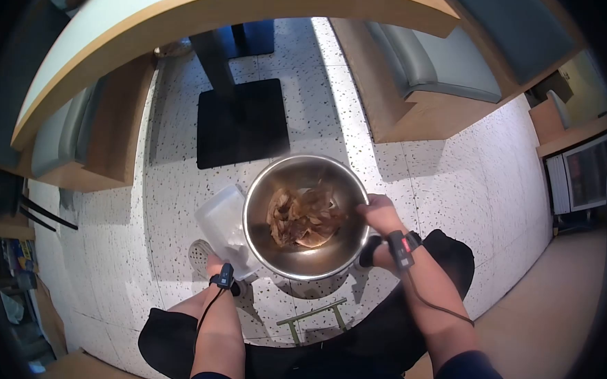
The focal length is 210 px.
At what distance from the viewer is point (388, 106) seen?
0.72 m

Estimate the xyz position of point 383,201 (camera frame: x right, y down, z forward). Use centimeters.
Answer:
(17.3, 2.6, 43.2)

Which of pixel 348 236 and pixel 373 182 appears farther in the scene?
pixel 373 182

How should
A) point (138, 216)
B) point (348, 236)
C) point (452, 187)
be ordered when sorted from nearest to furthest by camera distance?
1. point (348, 236)
2. point (138, 216)
3. point (452, 187)

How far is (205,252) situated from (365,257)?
600 mm

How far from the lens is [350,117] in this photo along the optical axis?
2.870 ft

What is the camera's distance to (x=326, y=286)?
75.8 cm

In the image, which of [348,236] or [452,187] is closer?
[348,236]

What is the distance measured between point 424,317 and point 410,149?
30.41 inches

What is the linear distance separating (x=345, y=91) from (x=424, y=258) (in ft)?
2.66

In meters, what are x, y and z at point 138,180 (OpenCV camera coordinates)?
(-0.761, -0.042, 0.760)

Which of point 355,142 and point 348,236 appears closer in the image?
point 348,236

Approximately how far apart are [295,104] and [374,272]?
0.78 m

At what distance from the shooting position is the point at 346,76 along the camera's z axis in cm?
90.4

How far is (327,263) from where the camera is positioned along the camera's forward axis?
535 mm

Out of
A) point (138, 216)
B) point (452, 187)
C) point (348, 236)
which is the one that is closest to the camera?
point (348, 236)

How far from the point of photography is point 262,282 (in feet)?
2.42

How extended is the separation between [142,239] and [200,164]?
444mm

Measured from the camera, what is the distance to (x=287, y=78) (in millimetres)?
884

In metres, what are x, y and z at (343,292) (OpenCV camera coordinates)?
(0.159, 0.410, 0.758)

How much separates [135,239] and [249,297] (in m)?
0.59

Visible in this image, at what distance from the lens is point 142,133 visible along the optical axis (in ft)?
2.60

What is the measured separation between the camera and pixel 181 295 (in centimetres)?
69.5
